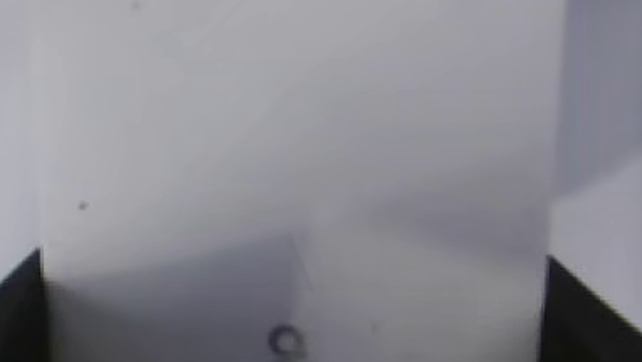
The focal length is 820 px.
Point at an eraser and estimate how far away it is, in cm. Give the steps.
Position in the image: (293, 206)
Edge pixels: (48, 197), (549, 203)
Size in the image = √((549 − 48)² + (203 − 197)²) = 501 px
Real size ≈ 5.9 cm
Depth = focal length × real size / size in the image = 820 × 5.9 / 501 = 9.7 cm
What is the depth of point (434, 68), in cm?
9.3
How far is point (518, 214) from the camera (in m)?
0.096
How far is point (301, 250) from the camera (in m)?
0.096
